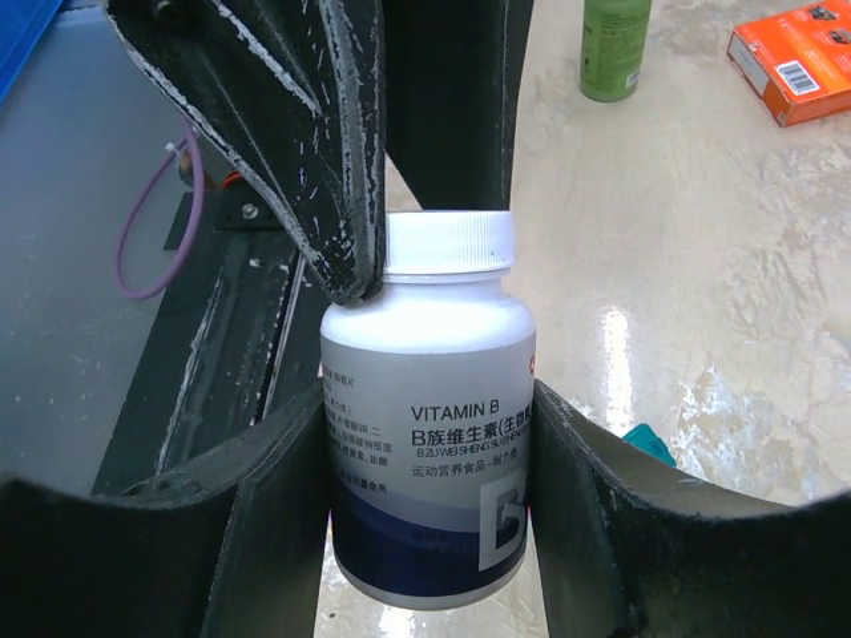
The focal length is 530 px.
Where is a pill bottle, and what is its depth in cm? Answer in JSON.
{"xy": [430, 362], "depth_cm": 10.0}
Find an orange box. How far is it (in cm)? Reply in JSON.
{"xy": [793, 53], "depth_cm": 40.5}
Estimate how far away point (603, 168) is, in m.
0.420
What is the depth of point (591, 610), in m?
0.085
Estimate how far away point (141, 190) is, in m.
0.503
